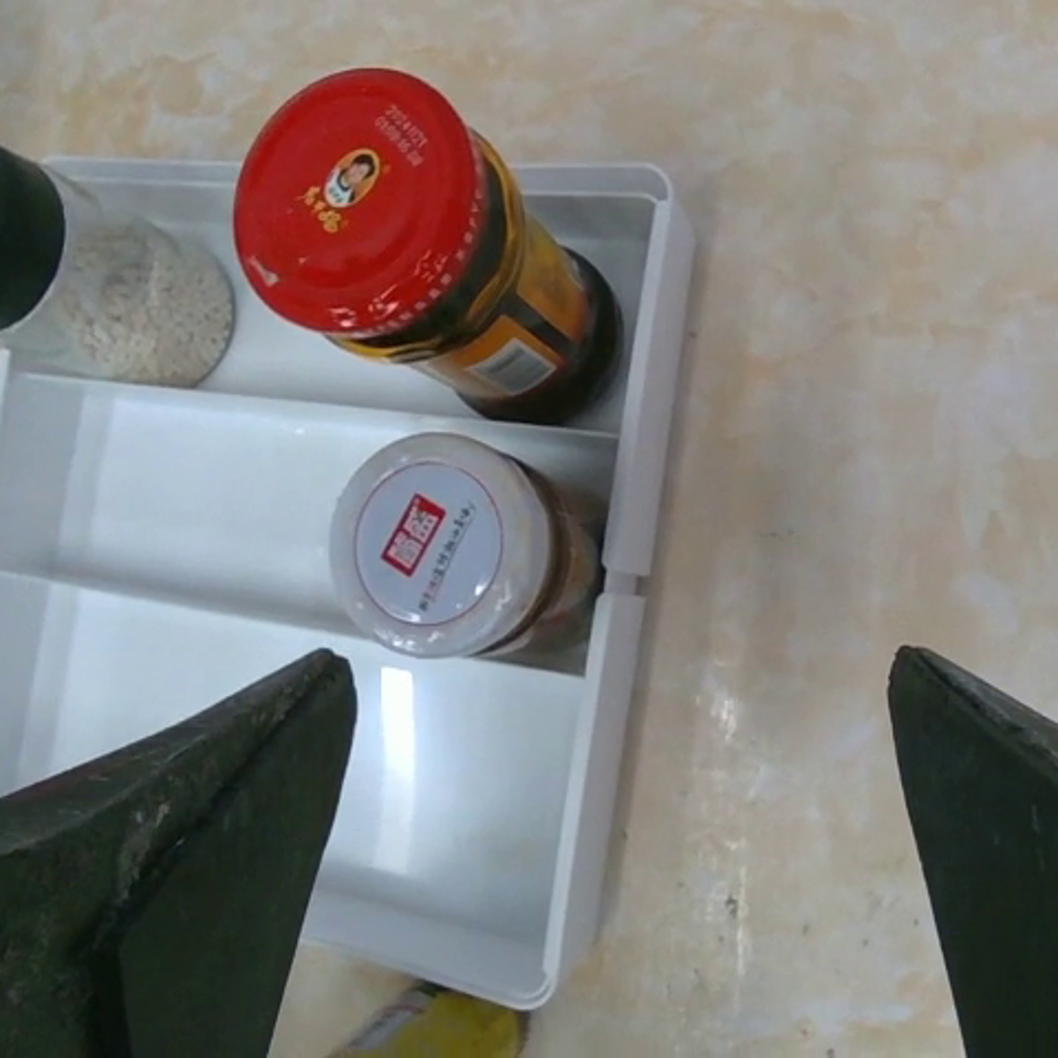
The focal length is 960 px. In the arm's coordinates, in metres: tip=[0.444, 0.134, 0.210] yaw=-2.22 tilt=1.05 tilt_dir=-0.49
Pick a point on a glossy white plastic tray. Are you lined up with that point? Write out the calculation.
Glossy white plastic tray: at (142, 578)
Where the gripper would land if lowered vertically: (774, 678)
Error right in the image ≈ -0.264 m
Error up in the image ≈ 0.040 m
Image right, in the arm's axes = (cos(yaw), sin(yaw)) = (cos(-2.22), sin(-2.22)) = (-0.605, -0.797)
Image up, in the arm's axes = (-sin(yaw), cos(yaw)) = (0.797, -0.605)
Move = error right × image right + error up × image up = -0.264 × (-0.605, -0.797) + 0.040 × (0.797, -0.605) = (0.192, 0.186) m
New position = tip + move = (0.444, 0.134) + (0.192, 0.186) = (0.636, 0.320) m
Distance to move = √(0.192² + 0.186²) = 0.267 m
Lined up (within 0.02 m)? 0.267 ≥ 0.02, so no
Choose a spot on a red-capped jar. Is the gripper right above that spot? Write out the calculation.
Red-capped jar: at (395, 252)
Where the gripper would land if lowered vertically: (774, 678)
Error right in the image ≈ -0.068 m
Error up in the image ≈ 0.096 m
Image right, in the arm's axes = (cos(yaw), sin(yaw)) = (cos(-2.22), sin(-2.22)) = (-0.605, -0.797)
Image up, in the arm's axes = (-sin(yaw), cos(yaw)) = (0.797, -0.605)
Move = error right × image right + error up × image up = -0.068 × (-0.605, -0.797) + 0.096 × (0.797, -0.605) = (0.118, -0.004) m
New position = tip + move = (0.444, 0.134) + (0.118, -0.004) = (0.562, 0.130) m
Distance to move = √(0.118² + (-0.004)²) = 0.118 m
Lined up (within 0.02 m)? 0.118 ≥ 0.02, so no
